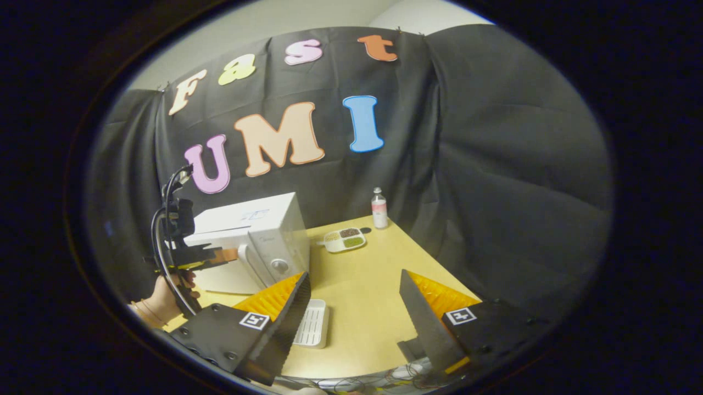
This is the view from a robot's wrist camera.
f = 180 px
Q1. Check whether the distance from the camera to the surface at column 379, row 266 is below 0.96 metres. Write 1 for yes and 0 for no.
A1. 1

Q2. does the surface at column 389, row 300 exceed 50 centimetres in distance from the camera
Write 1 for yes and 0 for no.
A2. 0

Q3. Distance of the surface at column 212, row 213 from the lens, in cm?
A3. From the viewpoint of this photo, the surface at column 212, row 213 is 50.6 centimetres away.

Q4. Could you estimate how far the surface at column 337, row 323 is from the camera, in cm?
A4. Looking through the camera, the surface at column 337, row 323 is about 30.9 centimetres away.

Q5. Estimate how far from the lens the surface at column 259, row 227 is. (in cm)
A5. Seen from the camera, the surface at column 259, row 227 lies at a depth of 35.0 centimetres.

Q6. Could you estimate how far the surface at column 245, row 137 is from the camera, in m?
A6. Seen from the camera, the surface at column 245, row 137 lies at a depth of 0.634 metres.

